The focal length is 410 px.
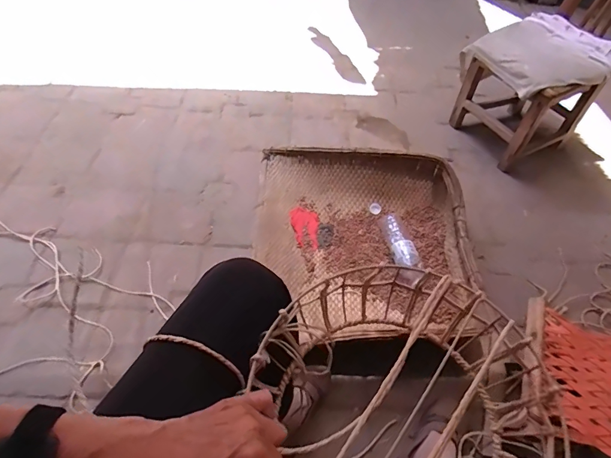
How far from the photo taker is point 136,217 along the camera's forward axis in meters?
1.148

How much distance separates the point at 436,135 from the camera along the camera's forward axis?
5.063 ft

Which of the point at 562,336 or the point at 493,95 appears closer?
the point at 562,336

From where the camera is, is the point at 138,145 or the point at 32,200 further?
the point at 138,145

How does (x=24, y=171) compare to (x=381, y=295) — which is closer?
(x=381, y=295)

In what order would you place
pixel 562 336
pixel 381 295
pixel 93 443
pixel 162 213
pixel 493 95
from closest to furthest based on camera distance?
1. pixel 93 443
2. pixel 562 336
3. pixel 381 295
4. pixel 162 213
5. pixel 493 95

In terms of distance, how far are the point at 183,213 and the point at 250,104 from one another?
0.595 metres

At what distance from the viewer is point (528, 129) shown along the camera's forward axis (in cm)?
127.7

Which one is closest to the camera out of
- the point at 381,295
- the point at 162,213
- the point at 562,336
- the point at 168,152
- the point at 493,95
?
the point at 562,336

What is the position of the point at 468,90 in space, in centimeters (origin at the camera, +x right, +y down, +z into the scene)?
(57.5, -48.6, 145.4)

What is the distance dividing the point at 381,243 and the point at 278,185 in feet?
1.136

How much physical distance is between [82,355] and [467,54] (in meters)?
1.447

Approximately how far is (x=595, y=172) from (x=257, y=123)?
3.983 ft

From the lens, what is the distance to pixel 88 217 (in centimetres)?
115.4

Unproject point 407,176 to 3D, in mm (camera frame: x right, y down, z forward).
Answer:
(301, -155, 1217)

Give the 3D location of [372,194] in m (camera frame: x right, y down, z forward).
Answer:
(0.201, -0.103, 1.234)

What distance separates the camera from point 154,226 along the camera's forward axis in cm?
113.2

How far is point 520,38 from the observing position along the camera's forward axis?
1.331 m

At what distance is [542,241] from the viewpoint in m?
1.227

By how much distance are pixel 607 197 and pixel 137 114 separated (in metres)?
1.666

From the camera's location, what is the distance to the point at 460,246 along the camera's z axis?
1.048m

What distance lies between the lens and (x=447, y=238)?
1.135 meters

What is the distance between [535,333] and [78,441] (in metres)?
0.795
